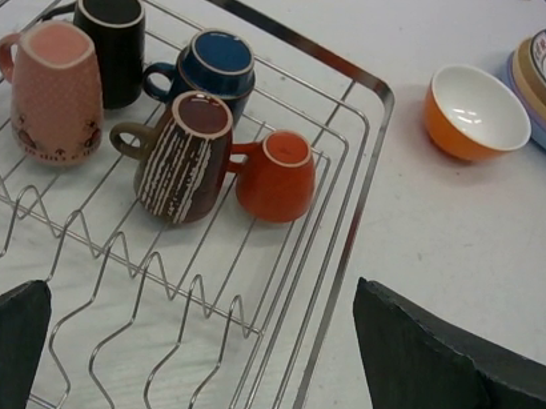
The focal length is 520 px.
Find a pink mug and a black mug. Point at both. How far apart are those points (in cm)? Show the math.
Pink mug: at (52, 73), depth ~ 32.8 cm
Black mug: at (108, 12), depth ~ 37.7 cm
Gap in the image plane ~ 6.4 cm
Depth gap = 37.7 - 32.8 = 4.9 cm
Straight-line distance = sqrt(gap in the image plane**2 + depth gap**2) = sqrt(6.4**2 + 4.9**2) = 8.1 cm
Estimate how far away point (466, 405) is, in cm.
8.2
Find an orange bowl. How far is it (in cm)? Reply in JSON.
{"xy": [476, 120], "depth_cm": 57.9}
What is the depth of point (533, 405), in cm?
6.5
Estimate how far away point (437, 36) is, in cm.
67.7
